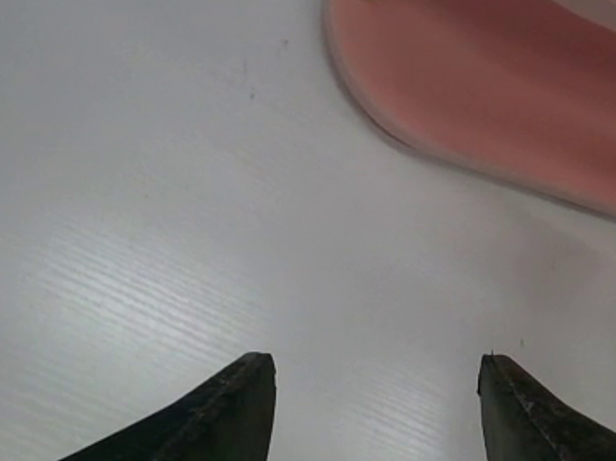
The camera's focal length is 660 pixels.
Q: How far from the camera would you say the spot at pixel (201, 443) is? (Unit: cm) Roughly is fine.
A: 10 cm
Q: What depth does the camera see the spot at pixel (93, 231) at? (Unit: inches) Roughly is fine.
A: 15 in
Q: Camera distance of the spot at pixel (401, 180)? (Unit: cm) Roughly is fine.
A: 42 cm
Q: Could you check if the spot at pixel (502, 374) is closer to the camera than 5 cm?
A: No
